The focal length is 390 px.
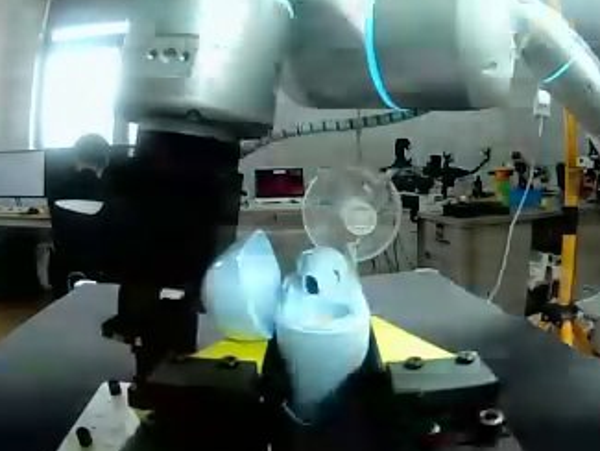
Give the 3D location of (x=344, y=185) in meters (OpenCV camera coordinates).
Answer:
(0.143, -0.127, 1.244)

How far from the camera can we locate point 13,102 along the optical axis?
250.7cm

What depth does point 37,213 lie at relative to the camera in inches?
83.45

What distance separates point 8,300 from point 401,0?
10.763ft

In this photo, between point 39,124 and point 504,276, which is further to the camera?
point 39,124

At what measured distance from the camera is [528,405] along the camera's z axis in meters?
0.264

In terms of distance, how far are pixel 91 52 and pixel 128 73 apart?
10.559 feet

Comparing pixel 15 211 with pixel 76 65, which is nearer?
pixel 15 211

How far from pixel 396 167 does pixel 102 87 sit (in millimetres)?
2337

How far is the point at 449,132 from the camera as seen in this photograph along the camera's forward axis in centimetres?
286.5

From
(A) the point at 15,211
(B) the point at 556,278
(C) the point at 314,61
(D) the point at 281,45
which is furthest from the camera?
(A) the point at 15,211

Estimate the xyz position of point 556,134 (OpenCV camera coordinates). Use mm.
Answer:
(2228, -732, 2777)

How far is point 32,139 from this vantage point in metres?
2.594

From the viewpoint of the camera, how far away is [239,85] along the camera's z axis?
0.177 meters

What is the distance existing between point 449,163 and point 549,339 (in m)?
1.577

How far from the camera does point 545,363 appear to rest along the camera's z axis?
1.068 feet

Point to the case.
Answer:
(307, 318)

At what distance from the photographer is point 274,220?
2362 mm
